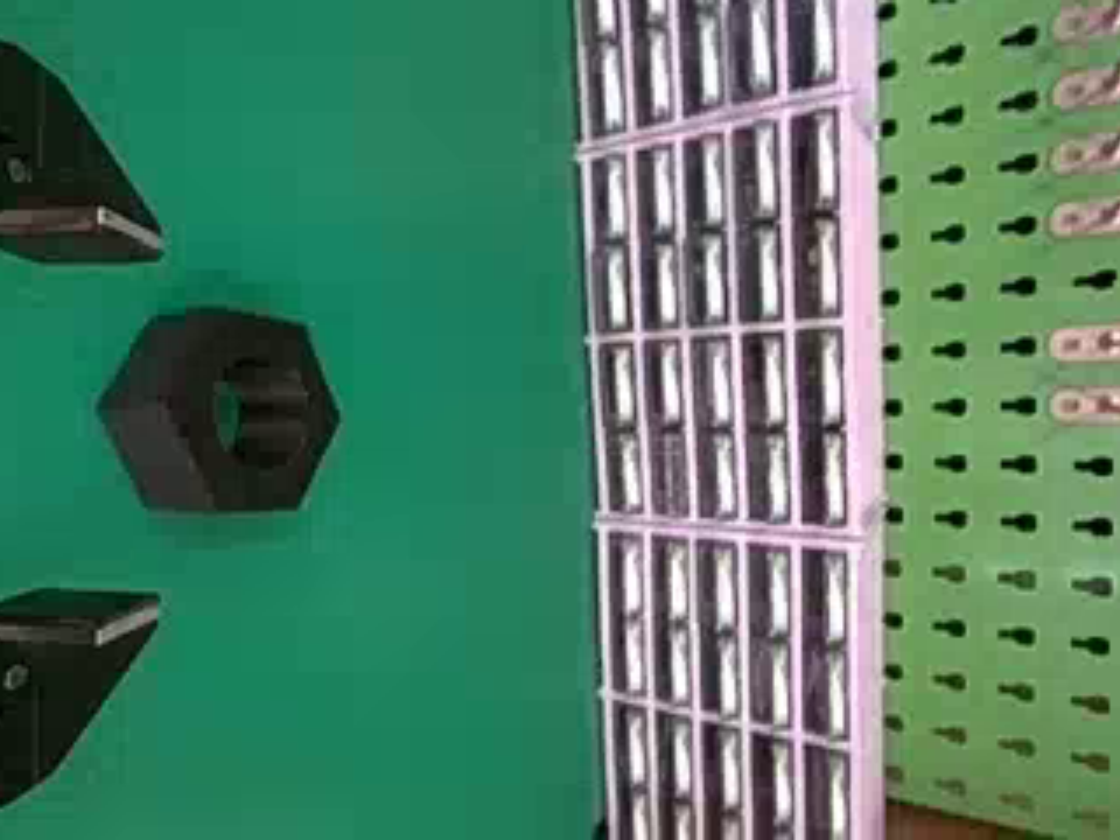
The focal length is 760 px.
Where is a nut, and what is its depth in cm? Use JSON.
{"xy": [183, 411], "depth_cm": 29.5}
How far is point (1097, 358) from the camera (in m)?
0.594
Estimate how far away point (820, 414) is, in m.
0.577
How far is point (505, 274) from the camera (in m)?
0.583
